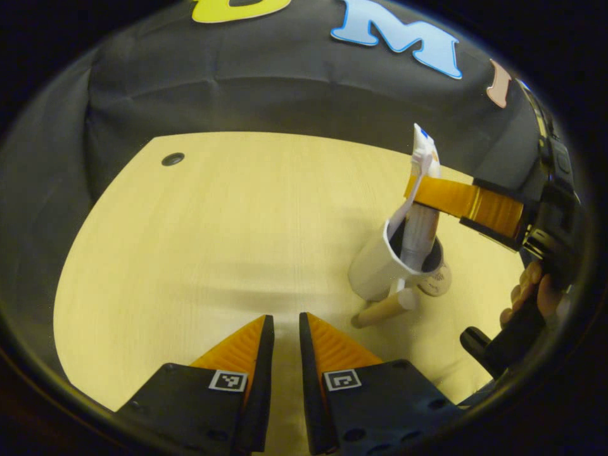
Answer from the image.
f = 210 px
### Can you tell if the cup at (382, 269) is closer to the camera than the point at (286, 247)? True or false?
true

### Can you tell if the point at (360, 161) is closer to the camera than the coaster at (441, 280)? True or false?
false

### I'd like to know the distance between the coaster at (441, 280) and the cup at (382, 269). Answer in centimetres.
19.2 cm

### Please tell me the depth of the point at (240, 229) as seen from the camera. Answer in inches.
11.4 in

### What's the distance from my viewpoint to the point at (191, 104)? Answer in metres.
0.398 m

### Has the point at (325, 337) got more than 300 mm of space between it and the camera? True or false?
false

